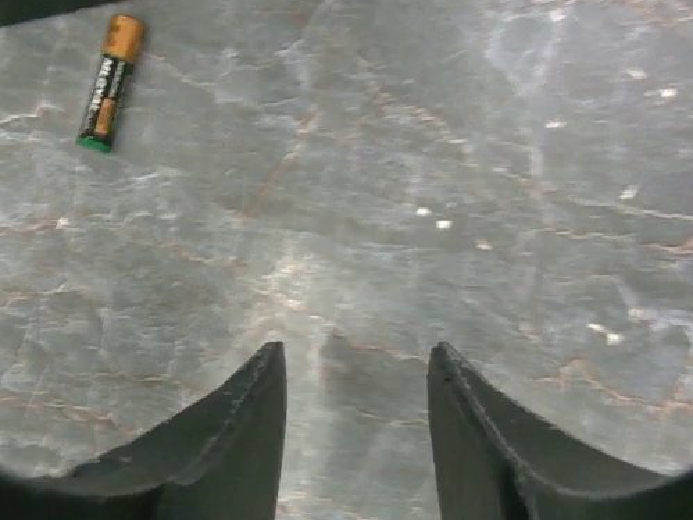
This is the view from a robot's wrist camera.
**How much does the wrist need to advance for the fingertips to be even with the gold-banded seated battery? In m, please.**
The gold-banded seated battery lies ahead of the gripper tips, along the gripper axis, by 0.098 meters.

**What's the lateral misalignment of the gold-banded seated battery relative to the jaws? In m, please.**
For the fingers to line up with the gold-banded seated battery, the hand should shift 0.075 meters left.

